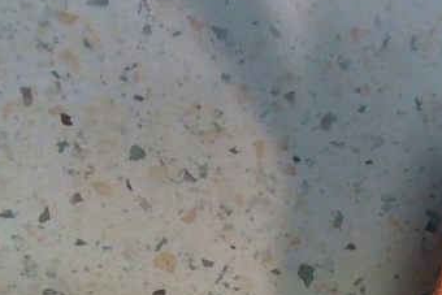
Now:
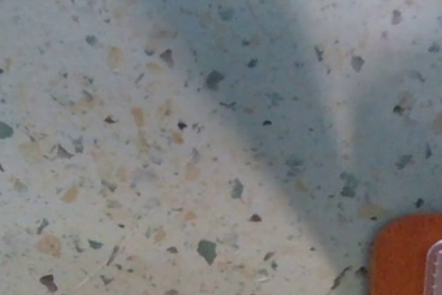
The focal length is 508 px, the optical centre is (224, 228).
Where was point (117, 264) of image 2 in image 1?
[225, 282]
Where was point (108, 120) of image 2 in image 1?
[232, 150]
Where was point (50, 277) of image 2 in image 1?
[162, 291]
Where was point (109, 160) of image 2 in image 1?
[229, 186]
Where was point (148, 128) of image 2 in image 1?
[267, 159]
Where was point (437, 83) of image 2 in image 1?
out of view
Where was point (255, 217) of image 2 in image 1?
[351, 246]
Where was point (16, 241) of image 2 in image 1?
[135, 256]
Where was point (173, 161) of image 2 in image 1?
[285, 191]
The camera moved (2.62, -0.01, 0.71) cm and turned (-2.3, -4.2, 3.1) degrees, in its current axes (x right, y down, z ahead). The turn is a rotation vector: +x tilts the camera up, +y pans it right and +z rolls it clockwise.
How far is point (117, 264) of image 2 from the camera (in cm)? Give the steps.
Same point in image 1: (225, 282)
Lens distortion: small
With the camera's turn undone = (225, 282) rotated by (2.3, 4.2, -3.1) degrees = (265, 260)
Shift in x = 265 - 117 = 148 px
Pixels from centre = 265 - 224 = 41 px
Depth = (focal length * move right - pixels from centre * move ahead) / shift = (508 * 2.62 - 41 * 0.71) / 148 = (1330.96 - 29.11) / 148 = 1301.85 / 148 = 8.8 cm
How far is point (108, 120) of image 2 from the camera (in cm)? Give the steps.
Same point in image 1: (232, 150)
Lens distortion: small
With the camera's turn undone = (232, 150) rotated by (2.3, 4.2, -3.1) degrees = (265, 127)
Shift in x = 265 - 108 = 157 px
Pixels from centre = 265 - 224 = 41 px
Depth = (focal length * move right - pixels from centre * move ahead) / shift = (508 * 2.62 - 41 * 0.71) / 157 = (1330.96 - 29.11) / 157 = 1301.85 / 157 = 8.3 cm
